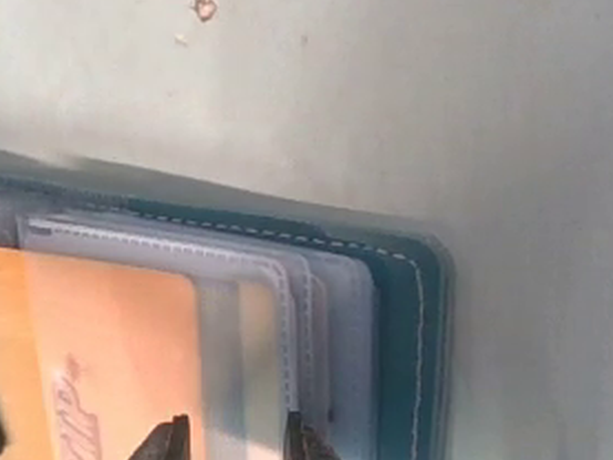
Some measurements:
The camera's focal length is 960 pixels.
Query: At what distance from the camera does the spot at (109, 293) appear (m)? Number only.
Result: 0.159
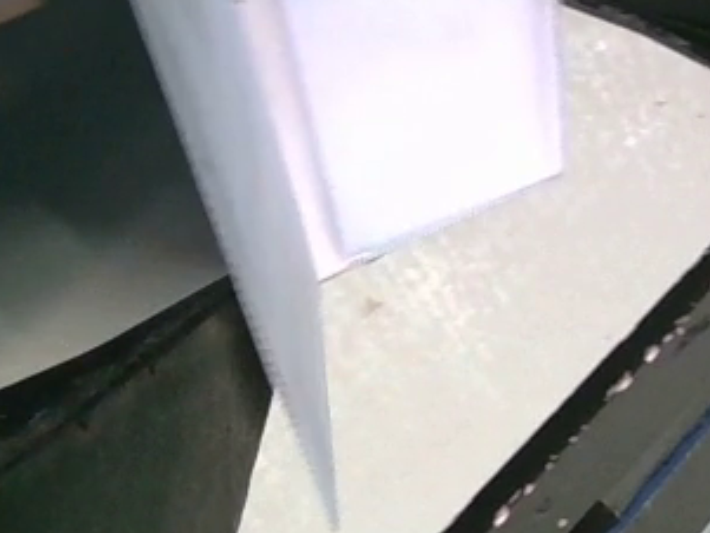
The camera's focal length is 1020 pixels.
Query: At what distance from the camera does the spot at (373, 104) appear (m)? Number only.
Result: 0.185
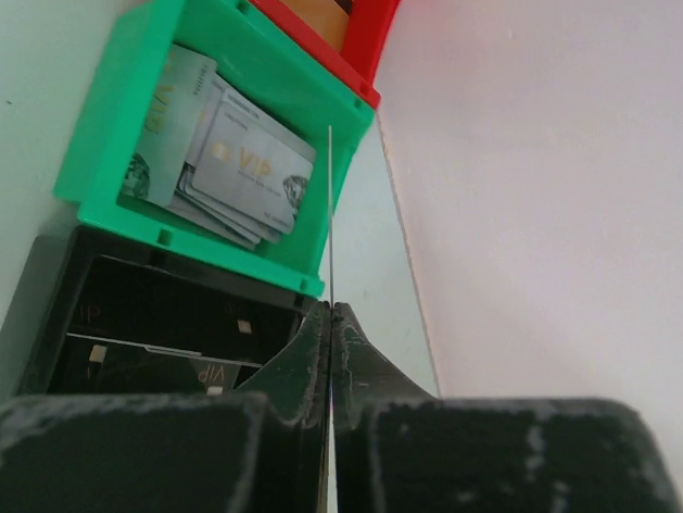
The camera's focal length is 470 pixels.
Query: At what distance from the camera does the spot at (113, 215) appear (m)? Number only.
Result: 0.183
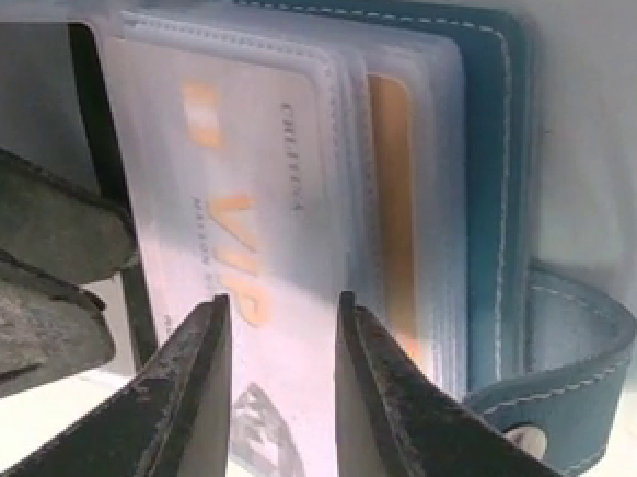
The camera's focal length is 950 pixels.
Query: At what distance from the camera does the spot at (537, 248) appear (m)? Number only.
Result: 0.148
